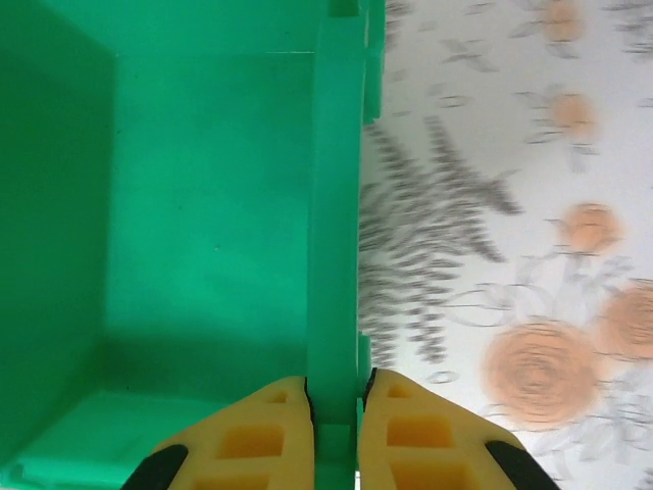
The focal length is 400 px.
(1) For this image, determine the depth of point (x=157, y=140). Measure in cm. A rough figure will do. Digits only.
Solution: 15
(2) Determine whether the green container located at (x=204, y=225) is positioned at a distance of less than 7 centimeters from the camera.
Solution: no
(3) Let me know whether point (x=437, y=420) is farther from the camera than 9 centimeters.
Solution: no
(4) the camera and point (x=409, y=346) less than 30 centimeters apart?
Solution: yes
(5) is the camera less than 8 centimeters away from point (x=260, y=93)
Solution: no
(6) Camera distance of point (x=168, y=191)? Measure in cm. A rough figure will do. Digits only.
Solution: 15
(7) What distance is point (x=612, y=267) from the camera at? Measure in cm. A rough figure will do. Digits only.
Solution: 15
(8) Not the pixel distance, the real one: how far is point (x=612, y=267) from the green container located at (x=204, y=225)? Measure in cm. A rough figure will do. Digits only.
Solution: 15
